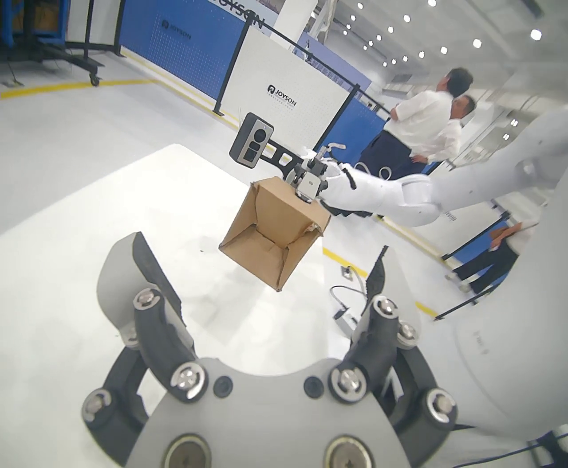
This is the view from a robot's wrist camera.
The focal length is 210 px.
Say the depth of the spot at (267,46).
2.31 meters.
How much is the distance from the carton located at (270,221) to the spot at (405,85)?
7.28 meters.
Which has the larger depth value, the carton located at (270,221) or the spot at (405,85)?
The spot at (405,85).
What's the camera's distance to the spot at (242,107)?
2.78 meters.
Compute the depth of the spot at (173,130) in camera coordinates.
1.97 meters.
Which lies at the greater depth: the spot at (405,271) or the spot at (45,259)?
The spot at (405,271).
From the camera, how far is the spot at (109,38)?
2.40 meters.
